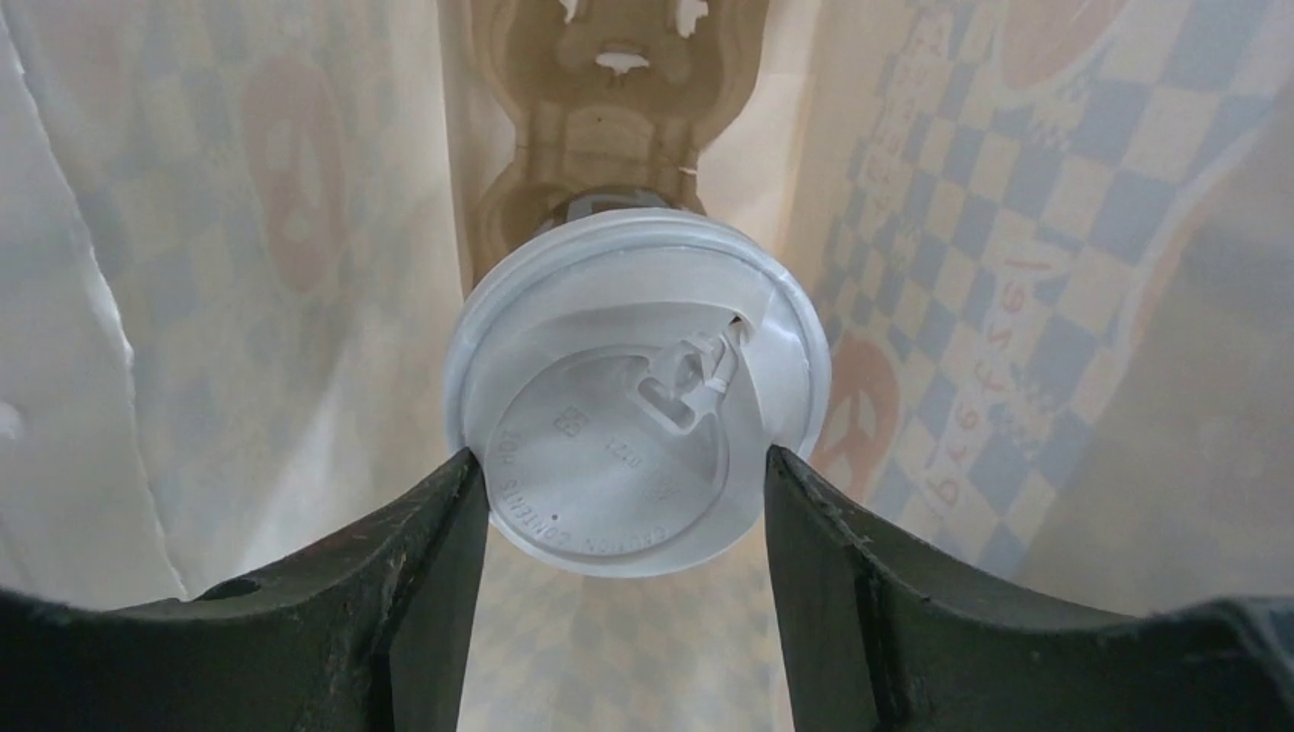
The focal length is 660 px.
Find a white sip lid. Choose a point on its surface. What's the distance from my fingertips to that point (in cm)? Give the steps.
Where the fingertips would meet: pixel (629, 461), depth ≈ 14.9 cm
White sip lid: pixel (640, 362), depth ≈ 13.3 cm
Ahead = object depth − fingertip depth = 13.3 − 14.9 = -1.6 cm
Right of the fingertips ≈ 0.2 cm
Down from the fingertips ≈ -2.2 cm
Straight-line distance = √(ahead² + right² + down²) = √((-1.6)² + 0.2² + (-2.2)²) = 2.7 cm
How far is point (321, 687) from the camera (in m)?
0.063
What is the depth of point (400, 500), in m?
0.107
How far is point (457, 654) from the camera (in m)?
0.110
